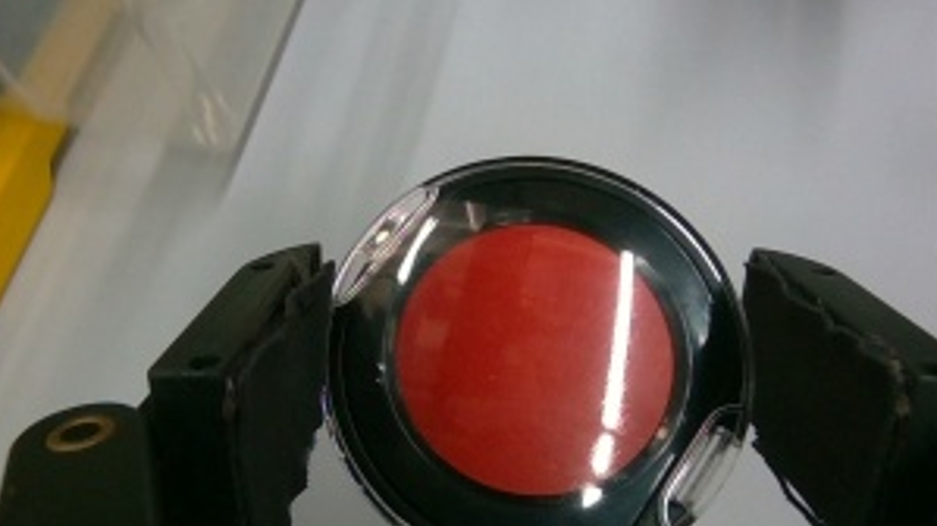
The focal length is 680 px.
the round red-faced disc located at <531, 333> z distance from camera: 3.3 inches
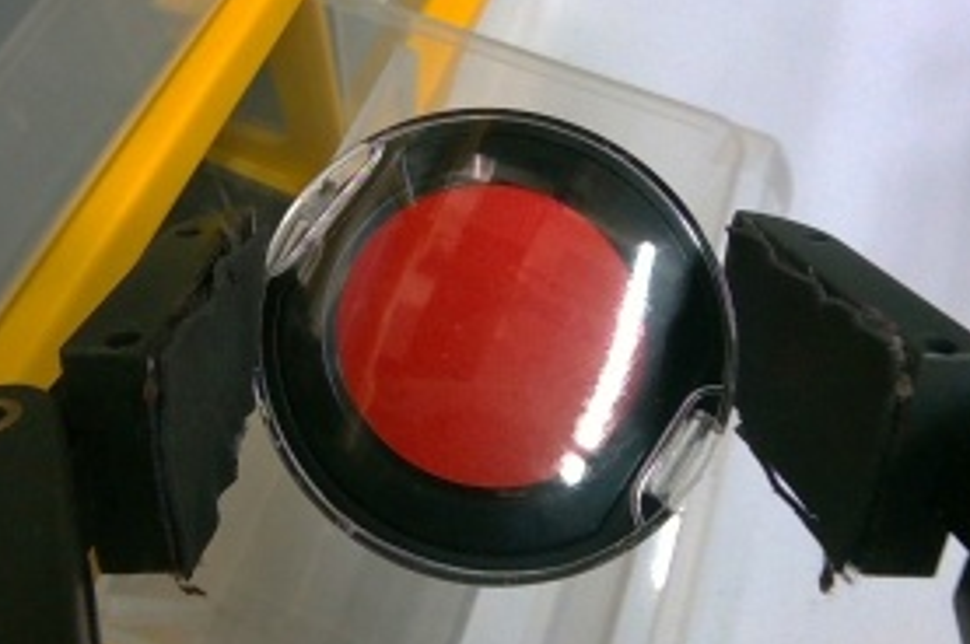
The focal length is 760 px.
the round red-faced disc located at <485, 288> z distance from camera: 3.4 inches
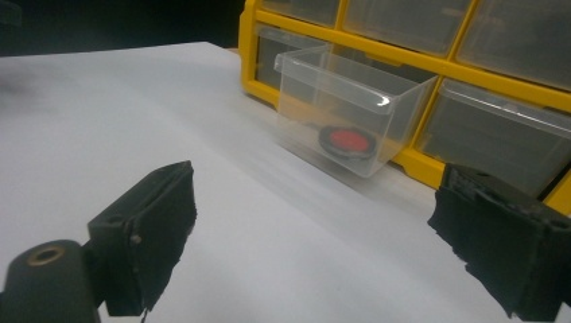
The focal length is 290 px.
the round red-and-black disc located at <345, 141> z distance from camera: 10.4 inches
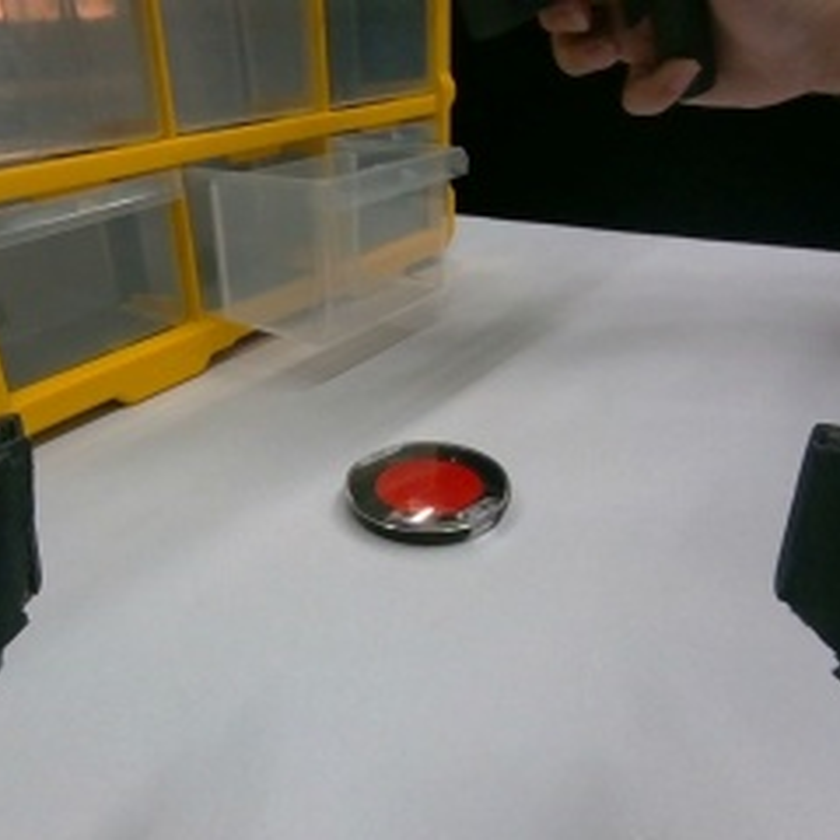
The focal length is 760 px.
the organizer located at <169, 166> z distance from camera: 14.9 inches
